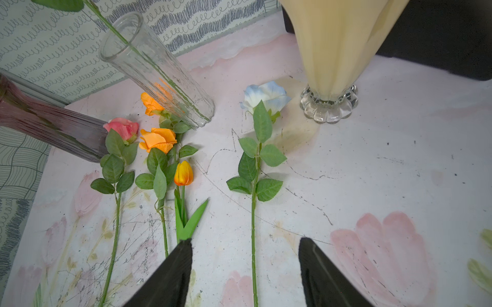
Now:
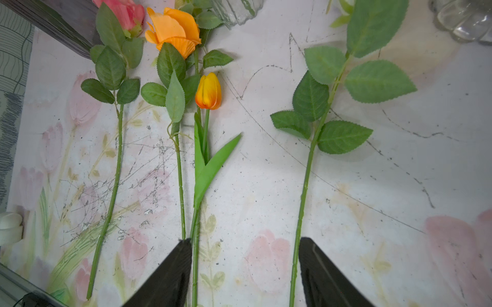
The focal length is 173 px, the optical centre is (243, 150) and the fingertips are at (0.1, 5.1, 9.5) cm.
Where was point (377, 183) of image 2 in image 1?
[297, 216]
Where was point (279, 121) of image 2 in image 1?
[232, 185]
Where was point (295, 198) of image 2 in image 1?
[250, 239]
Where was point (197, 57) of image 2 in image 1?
[175, 151]
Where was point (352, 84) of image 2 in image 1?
[264, 157]
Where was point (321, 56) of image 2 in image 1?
[246, 142]
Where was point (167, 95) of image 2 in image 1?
[154, 180]
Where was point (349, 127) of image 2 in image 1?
[270, 181]
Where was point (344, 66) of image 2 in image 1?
[258, 147]
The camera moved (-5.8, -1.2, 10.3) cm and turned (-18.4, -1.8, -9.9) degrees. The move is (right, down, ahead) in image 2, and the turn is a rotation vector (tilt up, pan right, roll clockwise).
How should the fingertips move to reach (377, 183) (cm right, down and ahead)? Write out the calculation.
In image 1: (297, 216)
Lens distortion: small
With the camera's turn undone = (297, 216) rotated by (18.4, 1.8, 9.9) degrees = (292, 166)
Shift in x = 292 - 377 = -85 px
Pixels from centre = 292 - 243 = 49 px
Depth = (focal length * move right - pixels from centre * move ahead) / shift = (173 * (-5.8) - 49 * 10.3) / (-85) = (-1003.4 - 504.7) / (-85) = -1508.1 / (-85) = 17.7 cm
Right of the camera ~ 13.8 cm
Down from the camera ~ 3.2 cm
From the fingertips = (right, down, depth) - fingertips = (13.8, 3.2, 17.7) - (0.1, 5.1, 9.5) = (13.7, -1.9, 8.2) cm
Between the fingers? no
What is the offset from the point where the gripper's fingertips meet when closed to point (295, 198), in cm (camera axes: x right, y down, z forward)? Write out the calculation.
In image 1: (250, 239)
Lens distortion: small
With the camera's turn undone = (250, 239) rotated by (18.4, 1.8, 9.9) degrees = (245, 177)
Shift in x = 245 - 295 = -50 px
Pixels from centre = 245 - 243 = 2 px
Depth = (focal length * move right - pixels from centre * move ahead) / shift = (173 * (-5.8) - 2 * 10.3) / (-50) = (-1003.4 - 20.6) / (-50) = -1024 / (-50) = 20.5 cm
Right of the camera ~ 6.2 cm
Down from the camera ~ 5.4 cm
From the fingertips = (right, down, depth) - fingertips = (6.2, 5.4, 20.5) - (0.1, 5.1, 9.5) = (6.1, 0.3, 11.0) cm
Between the fingers? no
